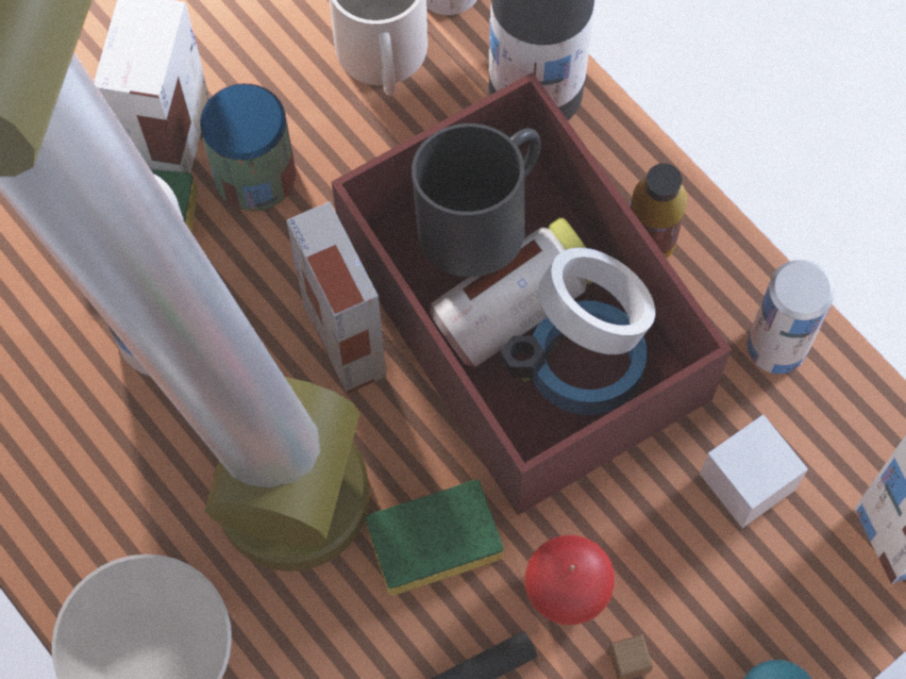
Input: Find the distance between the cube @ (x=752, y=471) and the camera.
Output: Looks like 1.53 m.
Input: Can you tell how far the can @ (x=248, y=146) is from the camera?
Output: I'd estimate 1.58 m.
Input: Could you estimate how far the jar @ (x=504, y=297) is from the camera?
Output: 1.56 m.
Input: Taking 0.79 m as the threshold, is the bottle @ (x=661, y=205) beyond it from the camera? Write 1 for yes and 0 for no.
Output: 1
